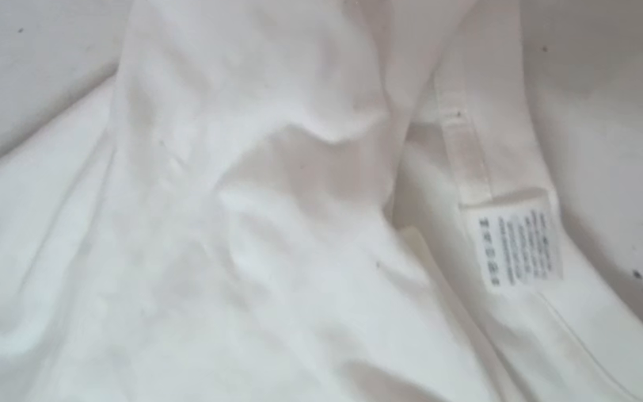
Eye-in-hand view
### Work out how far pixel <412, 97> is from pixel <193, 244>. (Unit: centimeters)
9.2 cm

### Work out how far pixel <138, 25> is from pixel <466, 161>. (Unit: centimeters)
12.7 cm

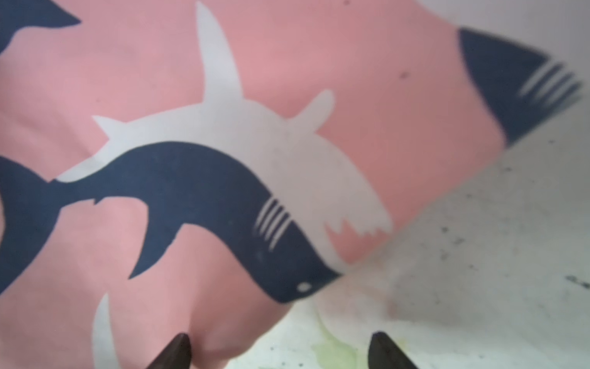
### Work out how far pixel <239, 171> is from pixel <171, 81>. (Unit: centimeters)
4.0 cm

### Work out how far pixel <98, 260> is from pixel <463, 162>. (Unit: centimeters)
15.2 cm

